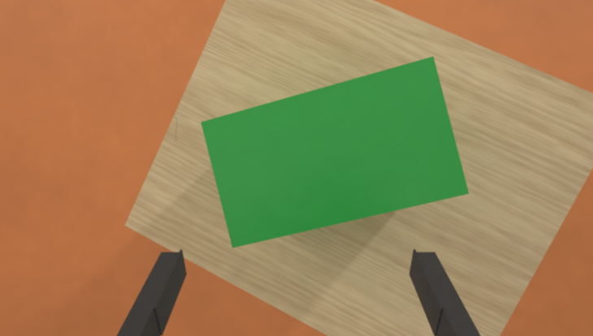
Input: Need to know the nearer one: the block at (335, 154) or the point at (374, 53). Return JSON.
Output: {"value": "block at (335, 154)"}
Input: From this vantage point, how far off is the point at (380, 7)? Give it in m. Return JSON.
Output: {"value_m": 0.225}
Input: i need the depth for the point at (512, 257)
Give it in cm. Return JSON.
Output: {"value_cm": 22.0}
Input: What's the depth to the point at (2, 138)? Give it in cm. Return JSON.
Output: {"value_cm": 26.1}
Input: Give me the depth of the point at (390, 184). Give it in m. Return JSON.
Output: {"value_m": 0.150}
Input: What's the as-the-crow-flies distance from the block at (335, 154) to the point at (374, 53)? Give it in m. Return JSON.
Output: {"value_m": 0.106}
